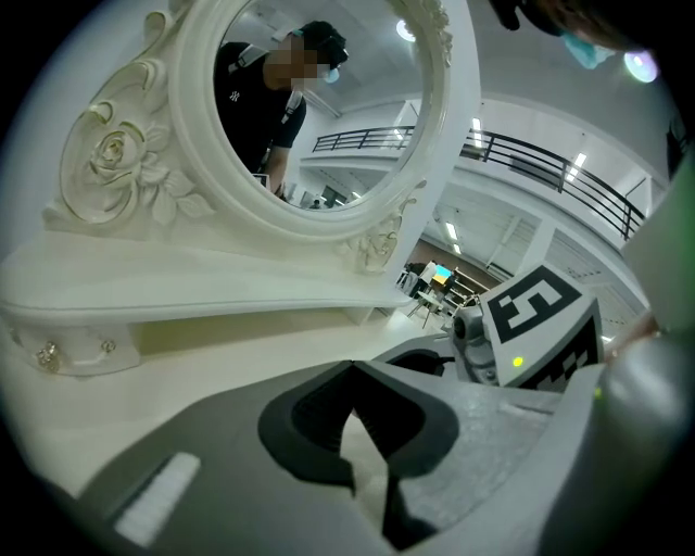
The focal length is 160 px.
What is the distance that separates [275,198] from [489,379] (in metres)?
0.286

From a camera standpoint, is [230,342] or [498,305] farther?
[230,342]

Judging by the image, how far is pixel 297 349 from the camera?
0.236 meters

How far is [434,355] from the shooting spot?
0.417ft

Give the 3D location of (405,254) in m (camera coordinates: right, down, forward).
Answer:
(0.253, -0.109, 0.722)

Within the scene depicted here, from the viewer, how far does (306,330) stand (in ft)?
0.929

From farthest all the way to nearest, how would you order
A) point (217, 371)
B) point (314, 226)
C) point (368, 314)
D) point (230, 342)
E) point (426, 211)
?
point (426, 211) → point (368, 314) → point (314, 226) → point (230, 342) → point (217, 371)

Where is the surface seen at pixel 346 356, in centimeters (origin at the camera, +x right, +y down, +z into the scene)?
(-0.6, 13.8, 27.2)

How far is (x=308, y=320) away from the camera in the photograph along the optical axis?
1.015ft

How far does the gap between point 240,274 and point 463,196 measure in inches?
130.11

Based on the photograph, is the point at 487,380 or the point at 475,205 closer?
the point at 487,380

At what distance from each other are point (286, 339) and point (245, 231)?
0.570 ft

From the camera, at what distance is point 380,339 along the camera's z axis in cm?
37.1

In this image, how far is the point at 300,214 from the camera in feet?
0.782

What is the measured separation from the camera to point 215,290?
130 mm

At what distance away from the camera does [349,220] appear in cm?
30.9

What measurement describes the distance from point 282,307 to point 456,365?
179 mm

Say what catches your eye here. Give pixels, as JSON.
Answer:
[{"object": "oval mirror", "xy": [316, 98]}]
